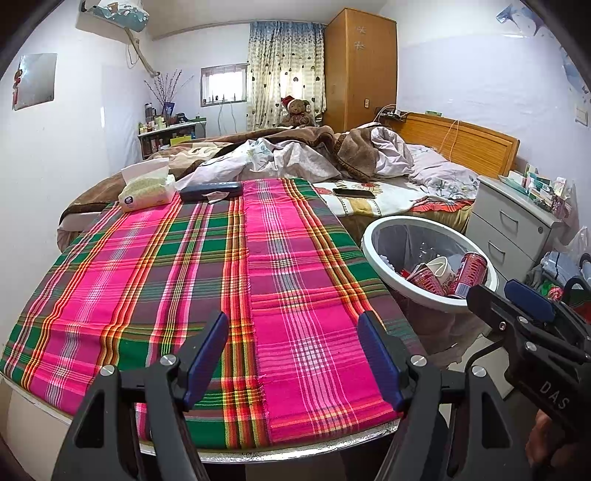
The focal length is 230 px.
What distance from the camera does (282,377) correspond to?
0.166 meters

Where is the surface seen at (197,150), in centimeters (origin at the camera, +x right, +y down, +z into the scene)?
(-68.8, -76.2, 141.7)

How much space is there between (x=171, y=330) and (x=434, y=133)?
5.951 feet

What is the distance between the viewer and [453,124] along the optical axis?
104.5cm

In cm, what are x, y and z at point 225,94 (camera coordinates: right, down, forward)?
(-80.8, -194.9, 217.8)

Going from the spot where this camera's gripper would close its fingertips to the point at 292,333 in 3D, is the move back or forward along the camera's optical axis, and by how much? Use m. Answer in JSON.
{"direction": "forward", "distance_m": 0.073}

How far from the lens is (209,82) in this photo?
2038mm

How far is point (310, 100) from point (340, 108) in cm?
58.5

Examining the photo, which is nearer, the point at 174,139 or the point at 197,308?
the point at 197,308

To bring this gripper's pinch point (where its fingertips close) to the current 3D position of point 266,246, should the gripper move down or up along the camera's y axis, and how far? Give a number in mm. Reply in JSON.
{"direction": "up", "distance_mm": 48}

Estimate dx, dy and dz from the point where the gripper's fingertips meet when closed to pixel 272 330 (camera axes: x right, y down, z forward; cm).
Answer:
(-1.8, 3.5, 7.6)

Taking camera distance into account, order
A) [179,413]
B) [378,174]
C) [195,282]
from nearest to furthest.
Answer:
1. [179,413]
2. [195,282]
3. [378,174]

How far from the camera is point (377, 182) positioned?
38.97 inches

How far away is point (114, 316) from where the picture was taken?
0.201 meters

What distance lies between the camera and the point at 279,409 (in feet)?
0.463

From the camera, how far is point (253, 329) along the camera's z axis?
0.206 m

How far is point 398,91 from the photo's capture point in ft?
5.314

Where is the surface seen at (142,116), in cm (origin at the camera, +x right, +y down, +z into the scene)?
(-170.2, -157.5, 180.4)

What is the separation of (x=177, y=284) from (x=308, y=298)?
6.31 inches

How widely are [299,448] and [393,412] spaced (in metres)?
0.076

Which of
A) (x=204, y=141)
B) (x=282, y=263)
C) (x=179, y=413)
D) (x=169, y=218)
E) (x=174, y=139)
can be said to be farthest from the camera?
(x=174, y=139)

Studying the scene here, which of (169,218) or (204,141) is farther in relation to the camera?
(204,141)

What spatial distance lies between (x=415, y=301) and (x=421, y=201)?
739 millimetres

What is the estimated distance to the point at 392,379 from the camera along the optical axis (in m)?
0.067

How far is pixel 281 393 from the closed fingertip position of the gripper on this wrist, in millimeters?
75

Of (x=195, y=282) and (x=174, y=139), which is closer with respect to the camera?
(x=195, y=282)

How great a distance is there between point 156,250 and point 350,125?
208.9 centimetres
